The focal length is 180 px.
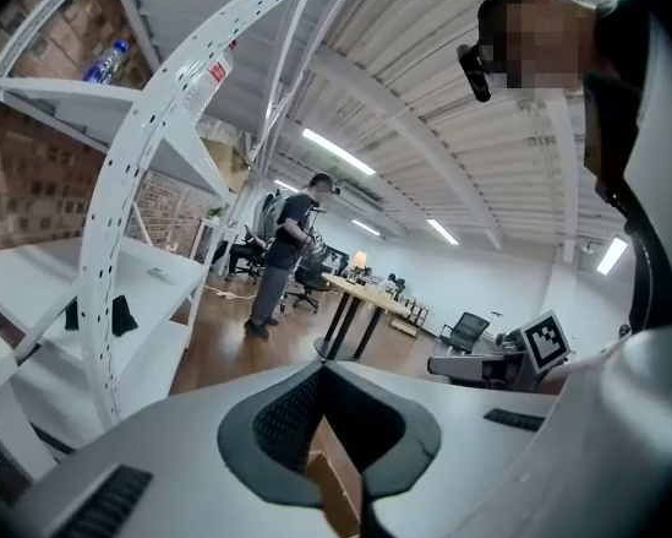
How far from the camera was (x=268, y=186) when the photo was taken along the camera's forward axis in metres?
5.018

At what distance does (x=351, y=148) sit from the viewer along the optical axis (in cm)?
314.1

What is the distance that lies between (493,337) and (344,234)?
14.368 feet

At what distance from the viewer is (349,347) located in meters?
2.183

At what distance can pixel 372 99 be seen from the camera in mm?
1569

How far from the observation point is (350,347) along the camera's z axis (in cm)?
220.1

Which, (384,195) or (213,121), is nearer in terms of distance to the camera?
(213,121)

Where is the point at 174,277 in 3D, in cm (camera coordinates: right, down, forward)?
(-66.7, 4.0, 61.5)

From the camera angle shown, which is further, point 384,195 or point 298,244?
point 384,195

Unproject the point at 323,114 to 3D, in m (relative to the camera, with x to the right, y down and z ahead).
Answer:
(-0.172, -2.448, 2.412)

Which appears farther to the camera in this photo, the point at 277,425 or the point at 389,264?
the point at 389,264

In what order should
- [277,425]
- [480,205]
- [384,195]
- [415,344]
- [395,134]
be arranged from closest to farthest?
[277,425], [395,134], [480,205], [415,344], [384,195]

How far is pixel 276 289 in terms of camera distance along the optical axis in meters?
1.573

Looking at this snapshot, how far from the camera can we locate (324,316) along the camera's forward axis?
3.029 metres

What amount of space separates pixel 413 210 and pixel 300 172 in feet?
10.254

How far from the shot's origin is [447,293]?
4384 millimetres

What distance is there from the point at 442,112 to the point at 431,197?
2269 mm

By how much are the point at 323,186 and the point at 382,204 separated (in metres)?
3.770

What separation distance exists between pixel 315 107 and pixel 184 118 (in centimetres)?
312.5

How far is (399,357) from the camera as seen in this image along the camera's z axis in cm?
248.3

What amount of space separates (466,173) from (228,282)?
410.0 cm

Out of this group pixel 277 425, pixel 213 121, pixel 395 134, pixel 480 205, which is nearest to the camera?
pixel 277 425

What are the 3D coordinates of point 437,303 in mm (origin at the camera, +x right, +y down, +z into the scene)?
(2665, 907, 4519)
